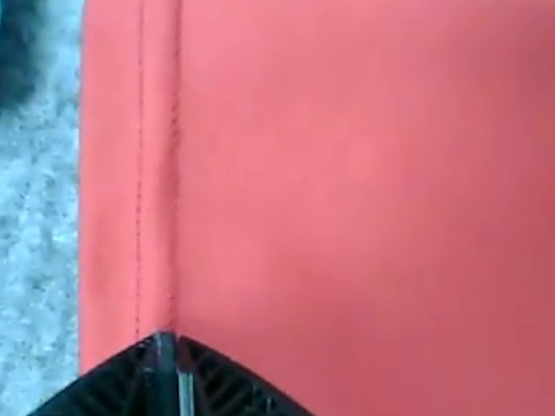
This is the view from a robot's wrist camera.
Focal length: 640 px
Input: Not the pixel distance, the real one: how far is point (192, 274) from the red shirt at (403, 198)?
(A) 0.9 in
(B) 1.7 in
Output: (B)
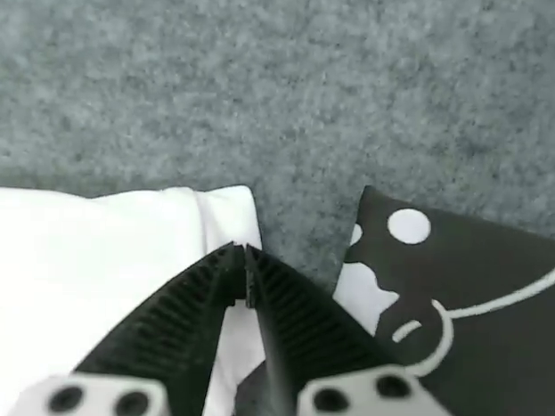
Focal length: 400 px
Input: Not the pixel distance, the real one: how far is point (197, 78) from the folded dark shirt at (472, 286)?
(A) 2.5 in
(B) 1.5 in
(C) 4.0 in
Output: (C)
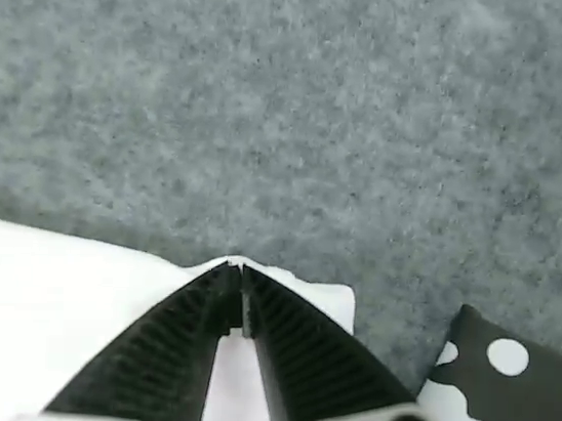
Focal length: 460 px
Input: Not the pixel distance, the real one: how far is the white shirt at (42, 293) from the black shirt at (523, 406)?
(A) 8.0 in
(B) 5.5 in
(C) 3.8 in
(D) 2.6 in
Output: (B)
